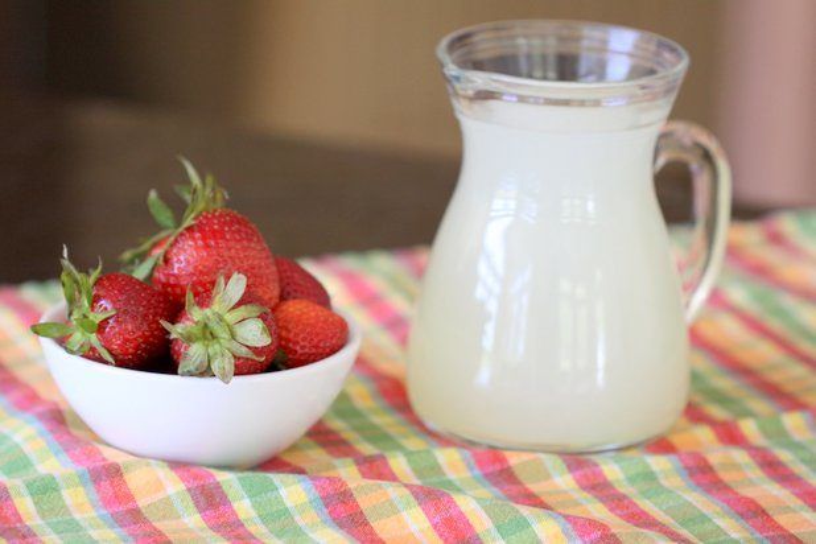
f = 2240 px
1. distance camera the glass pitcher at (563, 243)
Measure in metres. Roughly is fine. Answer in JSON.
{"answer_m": 0.88}
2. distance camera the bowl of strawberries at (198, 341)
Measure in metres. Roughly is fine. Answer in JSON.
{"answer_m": 0.81}
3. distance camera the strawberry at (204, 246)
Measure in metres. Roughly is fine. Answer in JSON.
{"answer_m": 0.84}
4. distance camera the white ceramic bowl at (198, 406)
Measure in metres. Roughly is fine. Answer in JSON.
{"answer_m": 0.83}
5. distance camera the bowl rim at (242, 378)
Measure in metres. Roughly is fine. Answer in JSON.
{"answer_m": 0.82}
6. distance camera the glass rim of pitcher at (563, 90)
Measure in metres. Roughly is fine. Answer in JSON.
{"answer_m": 0.85}
